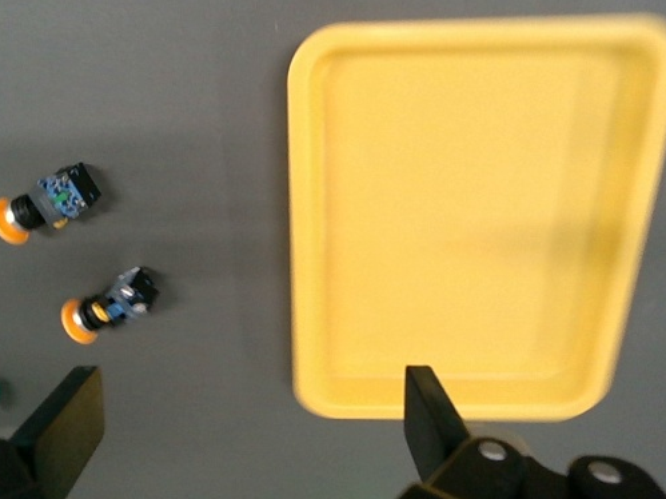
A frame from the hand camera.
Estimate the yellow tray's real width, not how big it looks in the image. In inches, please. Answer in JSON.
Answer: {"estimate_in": 10.5}
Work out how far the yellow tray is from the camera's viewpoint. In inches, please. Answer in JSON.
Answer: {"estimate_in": 15.6}
